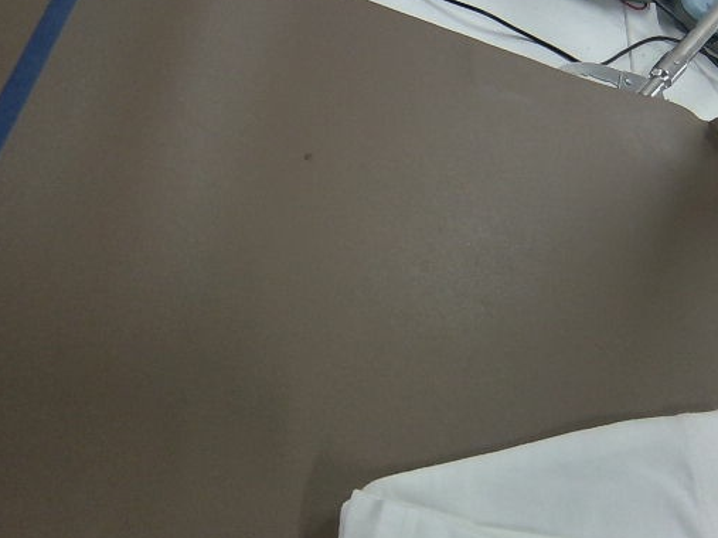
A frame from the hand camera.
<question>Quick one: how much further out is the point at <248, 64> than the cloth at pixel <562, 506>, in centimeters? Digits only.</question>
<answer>5.0</answer>
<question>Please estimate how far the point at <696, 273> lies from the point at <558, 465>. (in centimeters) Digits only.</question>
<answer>14.6</answer>
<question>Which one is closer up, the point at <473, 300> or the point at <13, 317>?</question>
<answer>point at <13, 317></answer>
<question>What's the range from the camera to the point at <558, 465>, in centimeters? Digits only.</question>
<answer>27.0</answer>
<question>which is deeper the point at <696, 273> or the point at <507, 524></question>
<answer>point at <696, 273></answer>
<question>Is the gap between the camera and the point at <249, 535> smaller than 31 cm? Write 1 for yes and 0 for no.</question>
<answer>1</answer>
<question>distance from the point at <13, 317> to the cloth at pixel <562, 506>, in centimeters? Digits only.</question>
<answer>21.8</answer>
